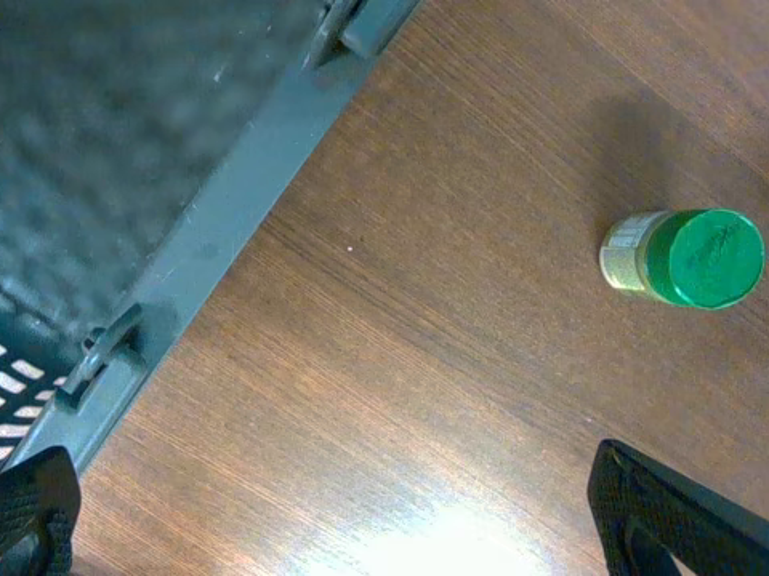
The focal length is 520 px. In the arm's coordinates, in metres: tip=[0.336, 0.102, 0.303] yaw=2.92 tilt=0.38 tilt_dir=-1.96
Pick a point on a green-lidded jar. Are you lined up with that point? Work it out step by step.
Green-lidded jar: pixel (680, 256)
Where the gripper would land: (309, 300)
Offset right in the image ≈ 0.240 m
Offset up in the image ≈ 0.039 m
Image right, in the arm's axes = (cos(yaw), sin(yaw)) = (cos(2.92), sin(2.92)) = (-0.976, 0.220)
Image up, in the arm's axes = (-sin(yaw), cos(yaw)) = (-0.220, -0.976)
Move = offset right * image right + offset up * image up = 0.240 * (-0.976, 0.220) + 0.039 * (-0.220, -0.976) = (-0.243, 0.015) m
New position = tip + move = (0.336, 0.102) + (-0.243, 0.015) = (0.093, 0.117) m
Length of the move = sqrt((-0.243)^2 + 0.015^2) = 0.243 m
Lined up (within 0.02 m)? 0.243 >= 0.02, so no
